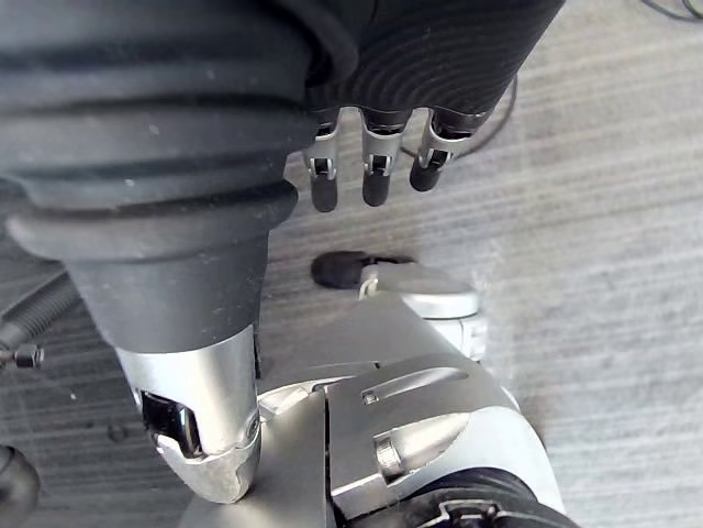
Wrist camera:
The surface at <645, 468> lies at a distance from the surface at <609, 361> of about 19.9 cm.
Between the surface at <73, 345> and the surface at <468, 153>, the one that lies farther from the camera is the surface at <73, 345>.
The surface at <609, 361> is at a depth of 53.9 cm.
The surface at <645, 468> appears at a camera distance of 54.7 cm.
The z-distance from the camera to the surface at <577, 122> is 51.4 cm.
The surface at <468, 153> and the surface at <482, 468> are 51.1 cm apart.
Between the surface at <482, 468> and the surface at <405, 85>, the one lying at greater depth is the surface at <482, 468>.
